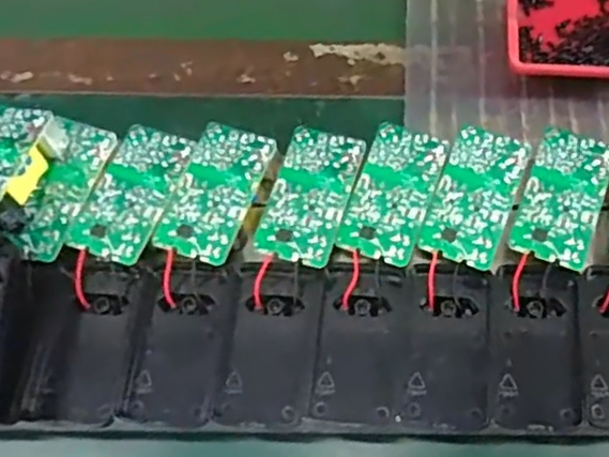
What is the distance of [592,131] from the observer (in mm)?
441

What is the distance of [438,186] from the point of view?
1.191ft

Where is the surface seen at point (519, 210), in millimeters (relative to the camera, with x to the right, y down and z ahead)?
(114, -10, 353)

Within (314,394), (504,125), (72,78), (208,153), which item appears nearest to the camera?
(314,394)

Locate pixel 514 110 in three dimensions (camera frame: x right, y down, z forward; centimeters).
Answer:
(14.3, -8.0, 45.3)

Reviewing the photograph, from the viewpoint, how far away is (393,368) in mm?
351

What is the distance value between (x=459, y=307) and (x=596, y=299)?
73 millimetres

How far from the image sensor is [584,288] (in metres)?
0.351

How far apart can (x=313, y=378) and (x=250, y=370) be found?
3.2 cm

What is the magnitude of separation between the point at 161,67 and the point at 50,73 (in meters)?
0.076

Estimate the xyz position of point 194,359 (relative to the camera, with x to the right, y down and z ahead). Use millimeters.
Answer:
(-54, 66, 367)

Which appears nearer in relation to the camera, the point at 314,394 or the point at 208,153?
the point at 314,394

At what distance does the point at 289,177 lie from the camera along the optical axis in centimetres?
37.5

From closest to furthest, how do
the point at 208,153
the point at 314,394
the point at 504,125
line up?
the point at 314,394 → the point at 208,153 → the point at 504,125

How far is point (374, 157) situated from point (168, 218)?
0.368 feet

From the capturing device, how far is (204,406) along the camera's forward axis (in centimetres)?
35.2

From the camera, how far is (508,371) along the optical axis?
1.113ft

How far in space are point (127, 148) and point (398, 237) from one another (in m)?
0.155

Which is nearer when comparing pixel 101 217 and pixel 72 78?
pixel 101 217

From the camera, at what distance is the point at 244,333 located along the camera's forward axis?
1.214ft

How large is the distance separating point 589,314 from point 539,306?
2.6 cm

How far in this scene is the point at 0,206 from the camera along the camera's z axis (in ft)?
1.165

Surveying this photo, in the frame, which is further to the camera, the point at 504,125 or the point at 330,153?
the point at 504,125
